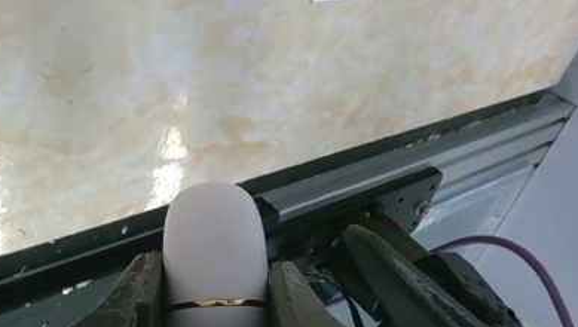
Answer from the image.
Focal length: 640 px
Input: Point x=57, y=262 is how far from the camera? Use a full sentence.
Output: The camera is separated from point x=57, y=262 by 31.7 centimetres.
Input: Point x=149, y=3 is how far from the camera? Use a full sentence.
Output: The camera is separated from point x=149, y=3 by 25.5 centimetres.
Input: The white oval charging case at x=216, y=256 is how far from the camera? Use a full sentence.
Output: The camera is separated from the white oval charging case at x=216, y=256 by 12.9 centimetres.
Input: Point x=148, y=17 is how far from the camera? Use a full sentence.
Output: The camera is separated from point x=148, y=17 by 25.9 centimetres.
Input: Point x=58, y=237 is how far from the camera? Use a full sentence.
Output: The camera is separated from point x=58, y=237 by 30.0 centimetres.
Input: Point x=110, y=6 is how far from the camera? Use a full sentence.
Output: The camera is separated from point x=110, y=6 by 24.4 centimetres.
Input: please estimate depth for point x=469, y=240
Use a full sentence.
Output: The depth of point x=469, y=240 is 66.8 centimetres.
Input: I'd like the distance from the camera to point x=296, y=181. Use a full sentence.
Output: The distance between the camera and point x=296, y=181 comes out to 42.4 centimetres.
